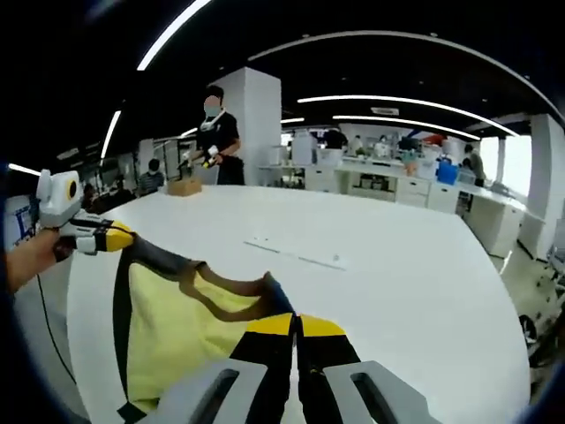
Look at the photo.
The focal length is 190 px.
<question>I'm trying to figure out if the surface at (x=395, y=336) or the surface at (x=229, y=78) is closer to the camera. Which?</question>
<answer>surface at (x=395, y=336)</answer>
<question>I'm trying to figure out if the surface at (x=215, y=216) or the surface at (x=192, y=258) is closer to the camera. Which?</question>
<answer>surface at (x=192, y=258)</answer>
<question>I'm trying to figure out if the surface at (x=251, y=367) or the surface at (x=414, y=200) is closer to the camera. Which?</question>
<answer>surface at (x=251, y=367)</answer>
